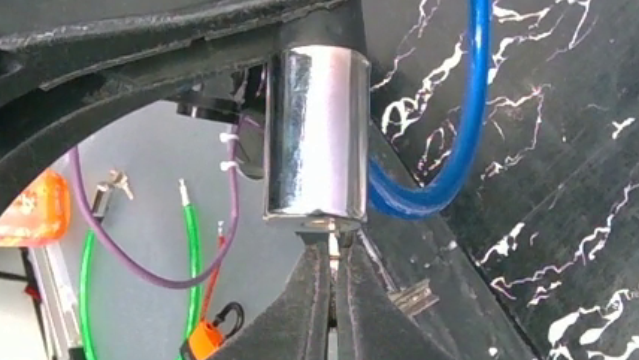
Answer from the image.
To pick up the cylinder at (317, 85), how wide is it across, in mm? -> 23 mm, roughly.
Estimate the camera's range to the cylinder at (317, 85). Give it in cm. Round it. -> 15 cm or so.
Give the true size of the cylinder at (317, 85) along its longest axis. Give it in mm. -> I'd say 42 mm.
